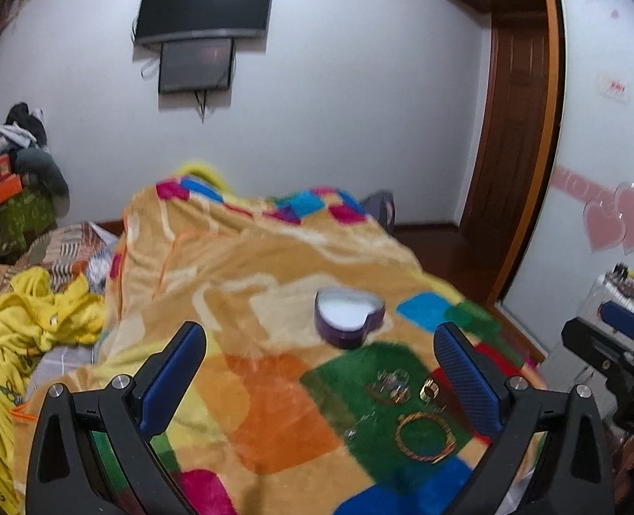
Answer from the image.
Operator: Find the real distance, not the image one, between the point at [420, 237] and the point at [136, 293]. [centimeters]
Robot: ~201.5 cm
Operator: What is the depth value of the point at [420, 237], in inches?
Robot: About 81.6 in.
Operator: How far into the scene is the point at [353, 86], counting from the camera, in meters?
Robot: It's roughly 1.399 m from the lens.
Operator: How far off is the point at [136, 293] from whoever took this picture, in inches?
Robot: Roughly 19.0 in.
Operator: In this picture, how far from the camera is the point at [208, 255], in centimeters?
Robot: 52.9 cm or so.
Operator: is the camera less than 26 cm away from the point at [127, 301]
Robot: nope
